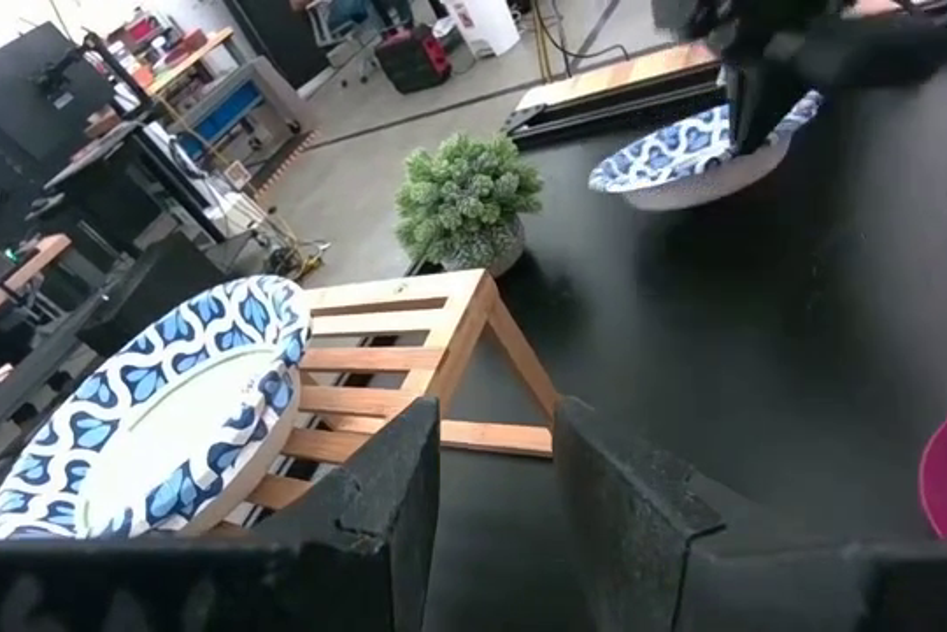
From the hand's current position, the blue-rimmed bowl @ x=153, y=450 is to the left.
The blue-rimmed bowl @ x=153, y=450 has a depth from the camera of 32 cm.
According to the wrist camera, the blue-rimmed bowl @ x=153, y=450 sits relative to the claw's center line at 12 cm down.
